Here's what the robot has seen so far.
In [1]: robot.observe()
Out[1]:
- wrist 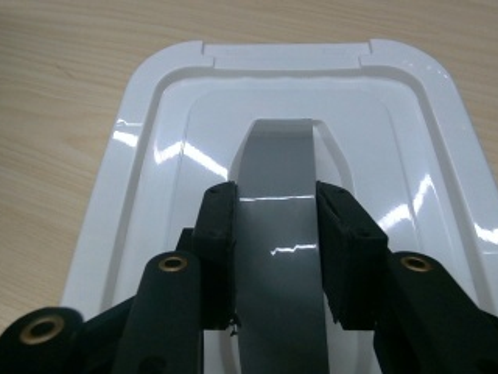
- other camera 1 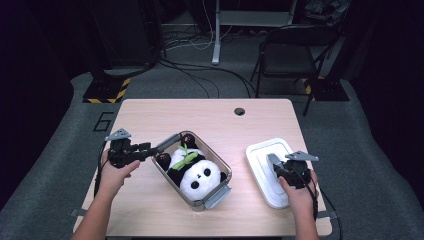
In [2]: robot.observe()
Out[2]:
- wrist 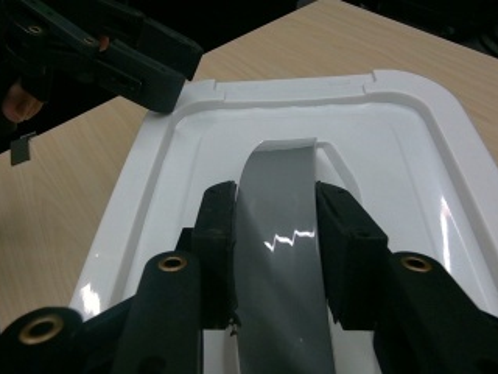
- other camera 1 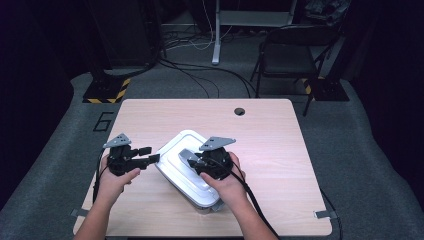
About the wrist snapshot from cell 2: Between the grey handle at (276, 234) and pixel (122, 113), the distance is 39.0 centimetres.
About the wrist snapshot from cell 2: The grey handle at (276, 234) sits 8.8 centimetres from the camera.
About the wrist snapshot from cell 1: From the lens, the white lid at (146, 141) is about 21.3 centimetres away.
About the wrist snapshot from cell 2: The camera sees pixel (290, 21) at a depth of 53.7 centimetres.
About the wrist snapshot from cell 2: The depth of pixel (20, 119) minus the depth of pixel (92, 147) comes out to -18.6 centimetres.
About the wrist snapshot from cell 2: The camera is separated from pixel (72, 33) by 15.3 centimetres.
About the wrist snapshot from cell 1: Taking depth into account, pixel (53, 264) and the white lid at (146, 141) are 8.8 centimetres apart.
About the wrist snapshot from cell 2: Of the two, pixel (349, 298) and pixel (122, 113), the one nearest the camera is pixel (349, 298).
